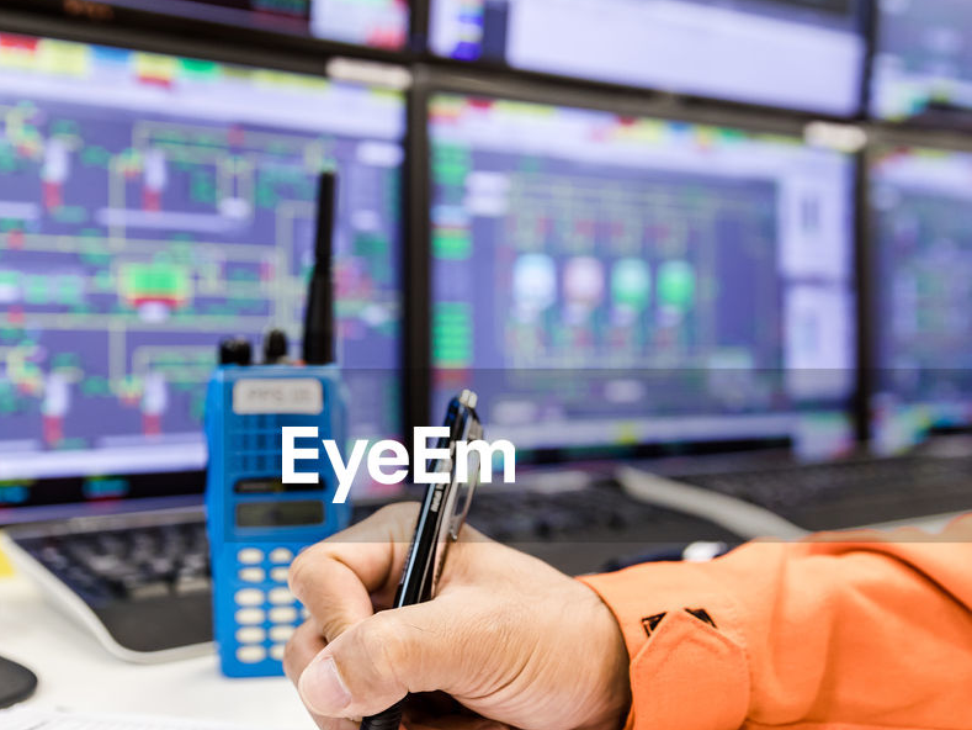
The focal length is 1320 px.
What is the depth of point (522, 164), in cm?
115.3
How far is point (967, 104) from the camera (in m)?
1.473
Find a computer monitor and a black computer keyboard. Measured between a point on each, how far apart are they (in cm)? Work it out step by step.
Computer monitor: at (639, 280), depth ≈ 121.2 cm
Black computer keyboard: at (584, 522), depth ≈ 93.5 cm
Difference across the image ≈ 22.6 cm
Depth difference = 121.2 − 93.5 = 27.7 cm
Distance = √(difference across the image² + depth difference²) = √(22.6² + 27.7²) = 35.7 cm
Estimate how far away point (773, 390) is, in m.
1.302
